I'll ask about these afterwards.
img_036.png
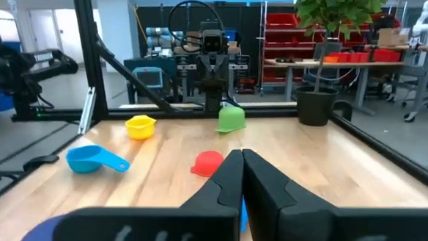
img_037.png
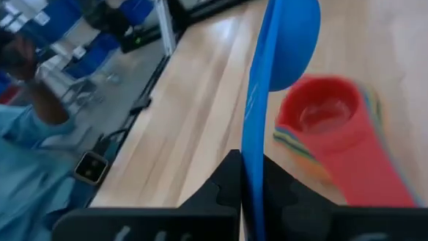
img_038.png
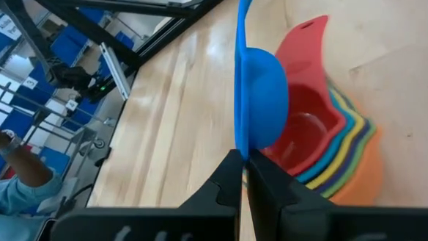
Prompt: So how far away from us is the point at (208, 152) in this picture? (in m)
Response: 0.270m

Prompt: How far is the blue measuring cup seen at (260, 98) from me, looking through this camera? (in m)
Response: 0.101m

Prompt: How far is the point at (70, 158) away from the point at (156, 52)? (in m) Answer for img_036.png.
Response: 2.567m

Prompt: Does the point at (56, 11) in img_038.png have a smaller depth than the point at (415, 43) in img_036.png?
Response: yes

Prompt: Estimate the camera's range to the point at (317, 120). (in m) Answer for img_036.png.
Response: 0.671m

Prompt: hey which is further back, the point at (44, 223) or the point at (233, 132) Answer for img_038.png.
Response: the point at (44, 223)

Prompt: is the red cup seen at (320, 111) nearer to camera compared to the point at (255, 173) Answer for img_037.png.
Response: no

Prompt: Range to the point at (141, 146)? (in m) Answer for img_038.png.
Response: 0.396m

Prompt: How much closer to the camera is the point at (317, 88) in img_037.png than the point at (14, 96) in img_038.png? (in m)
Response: 2.587m

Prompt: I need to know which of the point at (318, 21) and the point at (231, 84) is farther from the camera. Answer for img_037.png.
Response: the point at (231, 84)

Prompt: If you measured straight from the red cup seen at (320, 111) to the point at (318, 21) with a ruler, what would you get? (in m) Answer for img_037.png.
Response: 0.114m

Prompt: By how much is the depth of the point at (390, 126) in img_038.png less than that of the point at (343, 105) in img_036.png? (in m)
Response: 0.602m

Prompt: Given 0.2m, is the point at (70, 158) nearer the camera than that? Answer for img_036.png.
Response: no

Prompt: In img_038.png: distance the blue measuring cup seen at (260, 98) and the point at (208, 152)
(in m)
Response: 0.176m

